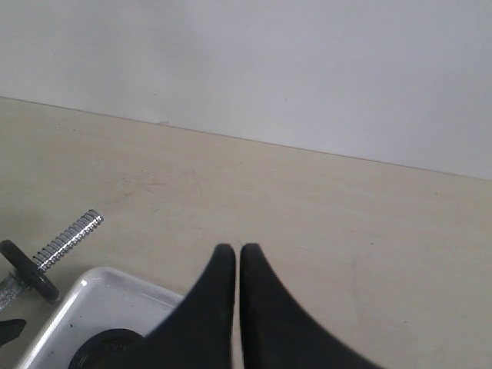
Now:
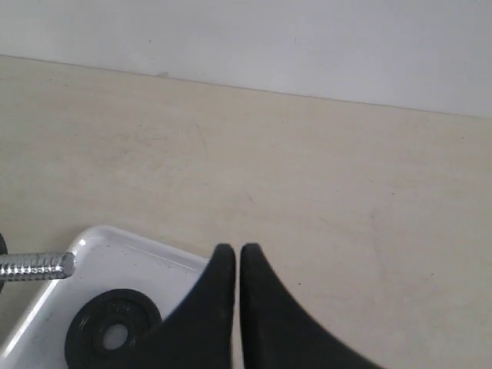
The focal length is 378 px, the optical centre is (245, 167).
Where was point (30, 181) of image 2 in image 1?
[37, 221]
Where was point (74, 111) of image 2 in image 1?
[81, 155]
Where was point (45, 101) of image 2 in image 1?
[54, 144]
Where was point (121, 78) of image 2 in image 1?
[126, 125]
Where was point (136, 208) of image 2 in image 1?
[134, 251]
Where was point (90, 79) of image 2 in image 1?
[96, 125]
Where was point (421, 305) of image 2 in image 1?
[394, 351]
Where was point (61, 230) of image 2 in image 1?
[64, 270]
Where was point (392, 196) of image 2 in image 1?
[370, 246]
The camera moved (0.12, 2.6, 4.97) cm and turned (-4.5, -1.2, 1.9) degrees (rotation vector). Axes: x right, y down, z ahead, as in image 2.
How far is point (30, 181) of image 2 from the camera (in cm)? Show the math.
In image 1: (37, 221)
Lens distortion: small
With the camera's turn undone = (37, 221) rotated by (4.5, 1.2, -1.9) degrees = (50, 197)
Disparity in x = 50 - 30 = 20 px
Pixels from centre = 50 - 245 = -195 px
Depth = (focal length * move right - pixels from centre * move ahead) / disparity = (378 * 0.12 - (-195) * 4.97) / 20 = (45.36 - (-969.15)) / 20 = 1014.51 / 20 = 50.7 cm
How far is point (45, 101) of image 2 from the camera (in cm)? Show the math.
In image 1: (54, 144)
Lens distortion: small
With the camera's turn undone = (54, 144) rotated by (4.5, 1.2, -1.9) degrees = (61, 121)
Disparity in y = 121 - 101 = 20 px
Pixels from centre = 121 - 167 = -46 px
Depth = (focal length * move down - pixels from centre * move ahead) / disparity = (378 * 2.6 - (-46) * 4.97) / 20 = (982.8 - (-228.62)) / 20 = 1211.42 / 20 = 60.6 cm
